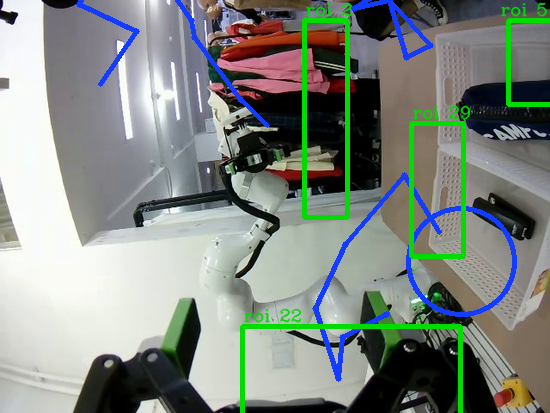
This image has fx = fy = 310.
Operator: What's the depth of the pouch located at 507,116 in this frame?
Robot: approximately 0.33 m
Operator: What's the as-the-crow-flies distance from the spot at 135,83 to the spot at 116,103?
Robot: approximately 0.55 m
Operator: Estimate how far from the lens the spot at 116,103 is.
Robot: approximately 2.44 m
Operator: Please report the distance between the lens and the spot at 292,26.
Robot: approximately 2.77 m
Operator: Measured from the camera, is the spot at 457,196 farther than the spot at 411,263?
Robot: no
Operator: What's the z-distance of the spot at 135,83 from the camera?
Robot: approximately 2.85 m
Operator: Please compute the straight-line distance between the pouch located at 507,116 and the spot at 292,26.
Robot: approximately 3.01 m
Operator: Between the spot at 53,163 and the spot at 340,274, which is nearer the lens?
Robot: the spot at 53,163
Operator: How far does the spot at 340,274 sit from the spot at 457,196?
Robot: approximately 1.62 m
